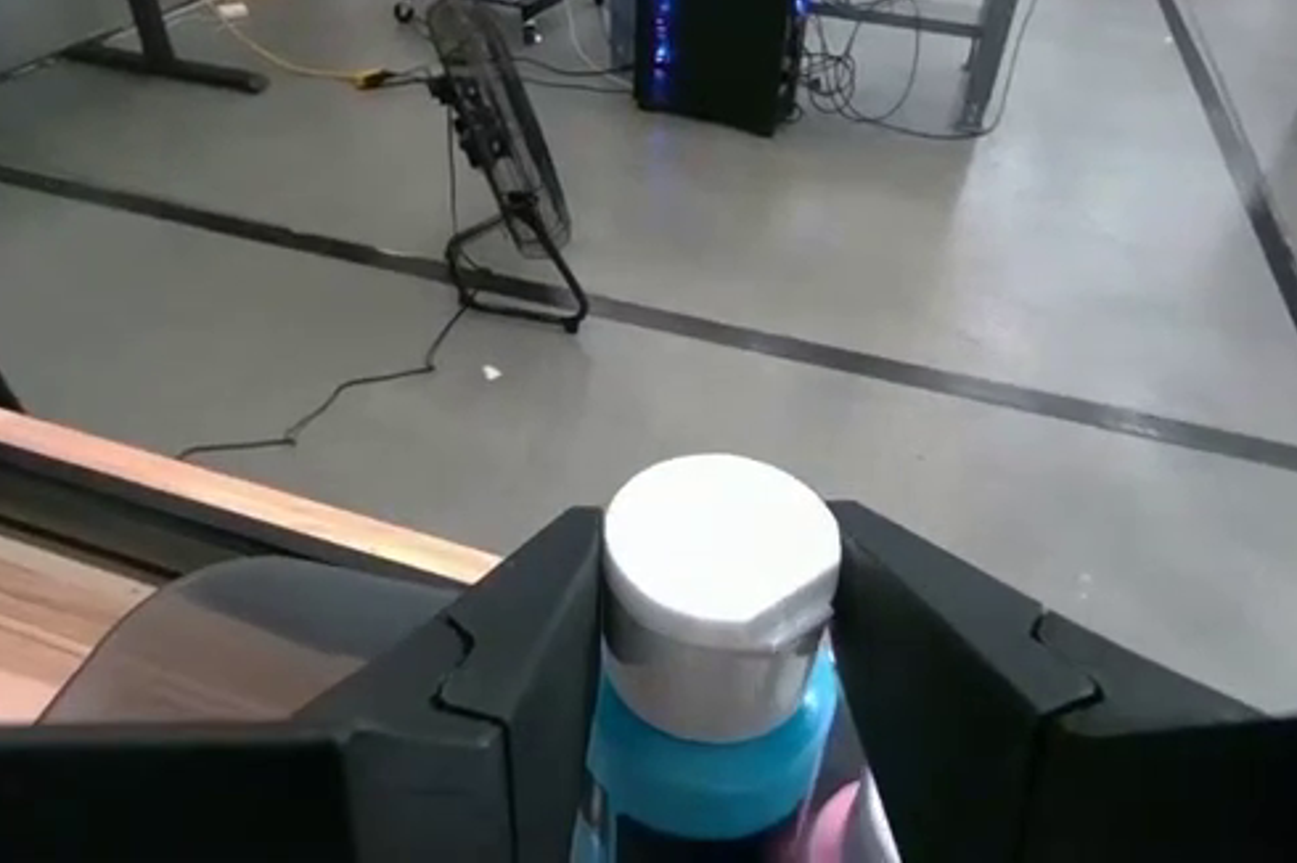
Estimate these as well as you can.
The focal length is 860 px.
the white cap located at (718, 528) how wide
0.026 meters.
Give the depth of the white cap located at (718, 528) relative to the camera.
0.098 meters.
